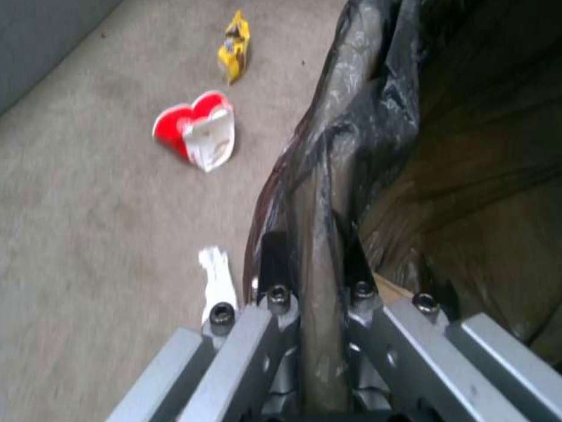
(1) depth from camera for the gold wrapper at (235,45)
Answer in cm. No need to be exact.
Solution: Around 63 cm.
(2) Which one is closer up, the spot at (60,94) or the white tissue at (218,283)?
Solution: It looks like the white tissue at (218,283) is nearer.
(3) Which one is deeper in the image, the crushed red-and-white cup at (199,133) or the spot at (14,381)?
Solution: The crushed red-and-white cup at (199,133) is further.
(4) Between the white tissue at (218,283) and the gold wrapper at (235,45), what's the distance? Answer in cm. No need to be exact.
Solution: They're about 41 cm apart.
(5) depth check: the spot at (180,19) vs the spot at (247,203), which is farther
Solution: It would be the spot at (180,19).
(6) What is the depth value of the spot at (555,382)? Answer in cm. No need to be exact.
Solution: Approximately 7 cm.
